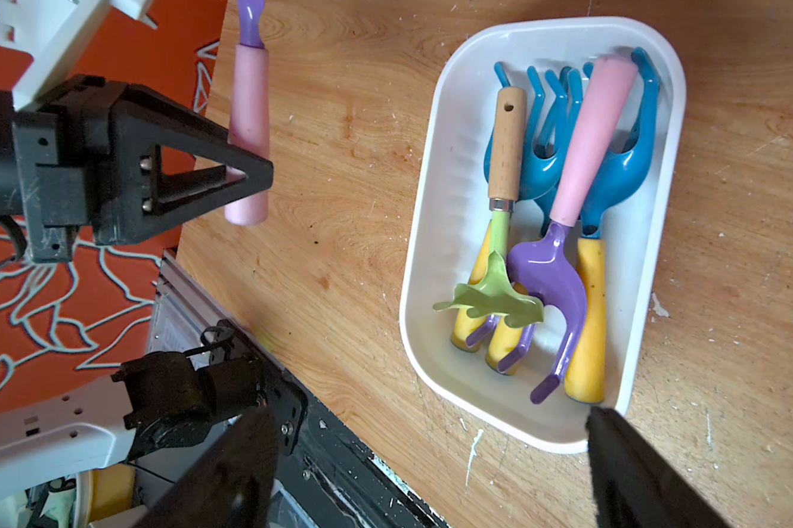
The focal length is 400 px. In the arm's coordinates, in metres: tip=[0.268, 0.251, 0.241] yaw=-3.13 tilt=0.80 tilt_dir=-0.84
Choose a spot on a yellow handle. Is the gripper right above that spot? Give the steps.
Yellow handle: pixel (588, 364)
Where the gripper would land: (621, 314)
Gap right in the image ≈ -0.015 m
Gap up in the image ≈ -0.029 m
Image right, in the arm's axes = (cos(yaw), sin(yaw)) = (cos(-3.13), sin(-3.13)) = (-1.000, -0.012)
Image up, in the arm's axes = (-sin(yaw), cos(yaw)) = (0.012, -1.000)
Move = gap right · image right + gap up · image up = -0.015 · (-1.000, -0.012) + (-0.029) · (0.012, -1.000) = (0.015, 0.029) m
Target = tip + move = (0.268, 0.251) + (0.015, 0.029) = (0.283, 0.280) m
Distance to move = √(0.015² + 0.029²) = 0.033 m
Lined up (within 0.02 m)? 0.033 ≥ 0.02, so no
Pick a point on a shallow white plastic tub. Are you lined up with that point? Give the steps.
Shallow white plastic tub: pixel (544, 43)
Where the gripper would land: (621, 314)
Gap right in the image ≈ -0.033 m
Gap up in the image ≈ 0.171 m
Image right, in the arm's axes = (cos(yaw), sin(yaw)) = (cos(-3.13), sin(-3.13)) = (-1.000, -0.012)
Image up, in the arm's axes = (-sin(yaw), cos(yaw)) = (0.012, -1.000)
Move = gap right · image right + gap up · image up = -0.033 · (-1.000, -0.012) + 0.171 · (0.012, -1.000) = (0.035, -0.171) m
Target = tip + move = (0.268, 0.251) + (0.035, -0.171) = (0.303, 0.080) m
Distance to move = √(0.035² + (-0.171)²) = 0.175 m
Lined up (within 0.02 m)? 0.175 ≥ 0.02, so no
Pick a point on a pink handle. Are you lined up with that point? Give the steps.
Pink handle: pixel (612, 81)
Where the gripper would land: (621, 314)
Gap right in the image ≈ 0.009 m (measured parallel to the ground, though from here the point appears left of the landing spot)
Gap up in the image ≈ 0.138 m
Image right, in the arm's axes = (cos(yaw), sin(yaw)) = (cos(-3.13), sin(-3.13)) = (-1.000, -0.012)
Image up, in the arm's axes = (-sin(yaw), cos(yaw)) = (0.012, -1.000)
Move = gap right · image right + gap up · image up = 0.009 · (-1.000, -0.012) + 0.138 · (0.012, -1.000) = (-0.007, -0.138) m
Target = tip + move = (0.268, 0.251) + (-0.007, -0.138) = (0.261, 0.113) m
Distance to move = √((-0.007)² + (-0.138)²) = 0.138 m
Lined up (within 0.02 m)? 0.138 ≥ 0.02, so no
